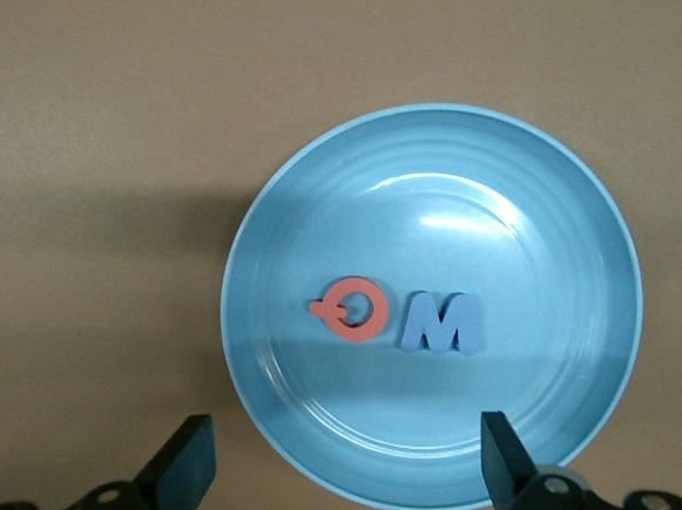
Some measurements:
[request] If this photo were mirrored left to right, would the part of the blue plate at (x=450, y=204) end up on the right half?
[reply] no
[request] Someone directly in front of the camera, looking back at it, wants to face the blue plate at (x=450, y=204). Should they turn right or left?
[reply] left
